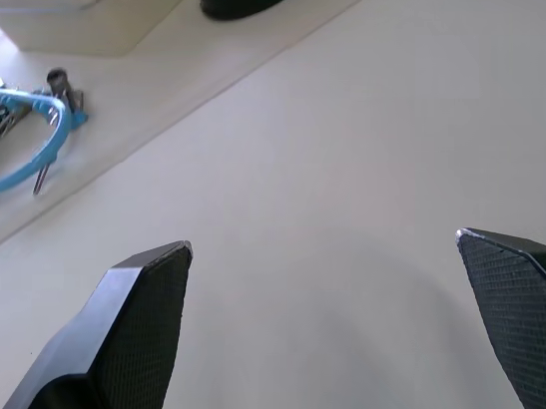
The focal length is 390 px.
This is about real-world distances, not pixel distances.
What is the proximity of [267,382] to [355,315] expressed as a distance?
0.03 m

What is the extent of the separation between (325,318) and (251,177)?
0.261ft

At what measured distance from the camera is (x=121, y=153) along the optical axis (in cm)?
22.9

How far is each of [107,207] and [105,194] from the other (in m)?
0.01

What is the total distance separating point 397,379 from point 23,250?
0.633 feet

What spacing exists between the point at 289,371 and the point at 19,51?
1.432ft

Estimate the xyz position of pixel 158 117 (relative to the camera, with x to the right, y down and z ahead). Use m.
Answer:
(-0.069, -0.053, 0.239)

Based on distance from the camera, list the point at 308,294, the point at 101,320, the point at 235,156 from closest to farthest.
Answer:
the point at 101,320
the point at 308,294
the point at 235,156

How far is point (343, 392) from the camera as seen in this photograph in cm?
11.0

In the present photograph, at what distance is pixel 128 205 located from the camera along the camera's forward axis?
198 mm

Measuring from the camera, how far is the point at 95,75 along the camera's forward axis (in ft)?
1.00

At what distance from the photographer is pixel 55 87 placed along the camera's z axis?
274 mm

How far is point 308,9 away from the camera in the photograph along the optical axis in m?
0.26

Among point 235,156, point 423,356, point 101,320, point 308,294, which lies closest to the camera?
point 101,320

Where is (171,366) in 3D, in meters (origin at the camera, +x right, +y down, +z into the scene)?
(-0.021, 0.033, 0.080)

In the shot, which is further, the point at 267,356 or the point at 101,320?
the point at 267,356

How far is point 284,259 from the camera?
143 mm

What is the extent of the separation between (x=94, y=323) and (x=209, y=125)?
0.17 meters

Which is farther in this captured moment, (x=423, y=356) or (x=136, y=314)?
(x=423, y=356)

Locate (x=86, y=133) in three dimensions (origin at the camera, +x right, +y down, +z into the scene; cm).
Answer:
(-11.9, -4.6, 25.5)

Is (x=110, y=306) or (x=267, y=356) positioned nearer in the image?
(x=110, y=306)

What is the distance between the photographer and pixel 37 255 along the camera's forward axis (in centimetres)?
19.9

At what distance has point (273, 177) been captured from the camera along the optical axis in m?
0.18
